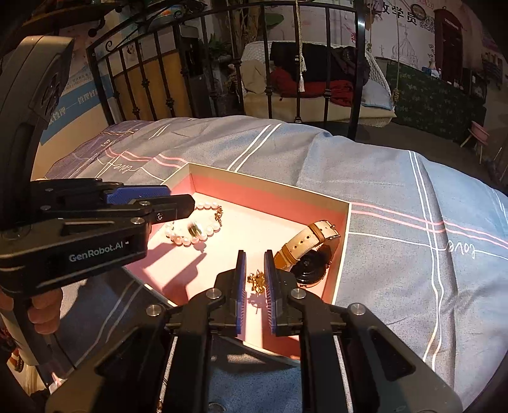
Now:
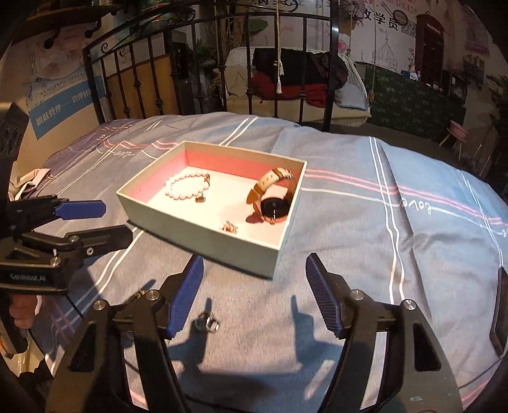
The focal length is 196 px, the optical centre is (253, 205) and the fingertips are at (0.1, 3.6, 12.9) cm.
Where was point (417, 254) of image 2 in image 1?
[457, 316]
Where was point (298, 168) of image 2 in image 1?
[341, 210]
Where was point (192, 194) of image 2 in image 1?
[199, 238]
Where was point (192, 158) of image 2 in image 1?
[201, 182]
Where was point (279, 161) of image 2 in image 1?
[315, 200]
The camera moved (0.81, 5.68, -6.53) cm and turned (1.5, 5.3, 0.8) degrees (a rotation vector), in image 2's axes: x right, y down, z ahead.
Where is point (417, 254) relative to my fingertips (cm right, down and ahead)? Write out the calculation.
In image 1: (457, 316)
Lens distortion: too large to triangulate
Depth by eye ≈ 16.9 cm
Right of the camera ≈ 19.9 cm
Down from the camera ≈ 5.9 cm
Offset = (right, down, depth) - fingertips = (19.9, 5.9, 16.9) - (0.1, 3.6, 12.9) = (19.8, 2.3, 4.0) cm
Between the fingers? no
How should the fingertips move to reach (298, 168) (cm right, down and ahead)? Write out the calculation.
In image 1: (341, 210)
Lens distortion: small
Without the rotation = (341, 210) rotated by (-1.5, -5.3, -0.8) degrees = (320, 214)
Shift in y = 214 - 168 = 46 px
Pixels from centre = 214 - 205 = 9 px
Depth = (focal length × move down - pixels from centre × move ahead) / shift = (196 × 5.68 - 9 × (-6.53)) / 46 = (1113.28 - (-58.77)) / 46 = 1172.05 / 46 = 25.5 cm
Right of the camera ≈ 6.1 cm
Down from the camera ≈ -5.0 cm
Offset = (right, down, depth) - fingertips = (6.1, -5.0, 25.5) - (0.1, 3.6, 12.9) = (6.0, -8.6, 12.6) cm
Between the fingers? no
